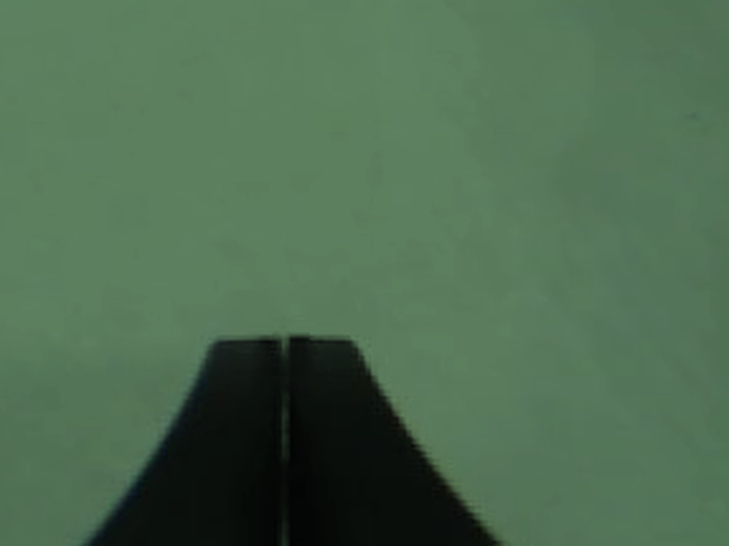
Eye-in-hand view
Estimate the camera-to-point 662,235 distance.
0.245 metres.
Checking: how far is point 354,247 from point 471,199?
0.026 metres.
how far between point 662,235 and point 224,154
0.085 metres.
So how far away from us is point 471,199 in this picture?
0.244 metres.
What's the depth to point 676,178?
0.252 metres.
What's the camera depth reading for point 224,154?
0.242 metres.
